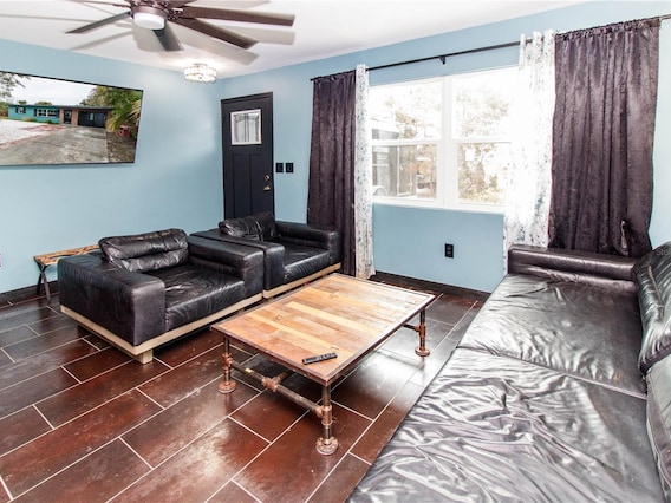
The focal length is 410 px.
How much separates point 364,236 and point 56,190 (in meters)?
3.19

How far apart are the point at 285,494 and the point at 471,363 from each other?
95cm

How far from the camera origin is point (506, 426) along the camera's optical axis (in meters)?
1.38

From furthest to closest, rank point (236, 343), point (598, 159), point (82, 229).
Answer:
point (82, 229) > point (598, 159) > point (236, 343)

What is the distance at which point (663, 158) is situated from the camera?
2.99 meters

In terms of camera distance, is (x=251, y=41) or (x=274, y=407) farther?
(x=251, y=41)

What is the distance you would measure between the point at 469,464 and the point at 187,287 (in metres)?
2.35

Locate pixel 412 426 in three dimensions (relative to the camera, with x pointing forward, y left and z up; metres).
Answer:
(1.38, -0.26, -0.59)

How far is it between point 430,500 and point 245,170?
16.5ft

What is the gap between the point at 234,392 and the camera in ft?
7.69

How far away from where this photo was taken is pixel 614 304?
2.49 meters

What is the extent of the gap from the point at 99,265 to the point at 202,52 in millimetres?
2533

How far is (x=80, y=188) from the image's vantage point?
422cm

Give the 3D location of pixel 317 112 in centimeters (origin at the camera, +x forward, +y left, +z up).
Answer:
(460, 21, 156)

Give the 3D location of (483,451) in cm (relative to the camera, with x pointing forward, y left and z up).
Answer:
(126, -45, -61)

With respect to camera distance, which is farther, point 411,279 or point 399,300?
point 411,279

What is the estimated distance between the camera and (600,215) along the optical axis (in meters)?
3.20

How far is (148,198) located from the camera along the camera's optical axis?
16.1 feet

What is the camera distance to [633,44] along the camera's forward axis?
9.65 feet

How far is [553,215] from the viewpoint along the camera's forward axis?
3.38 meters

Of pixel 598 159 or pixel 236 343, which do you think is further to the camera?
pixel 598 159

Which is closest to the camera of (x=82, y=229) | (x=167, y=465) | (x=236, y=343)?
(x=167, y=465)

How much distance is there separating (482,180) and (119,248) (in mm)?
3174
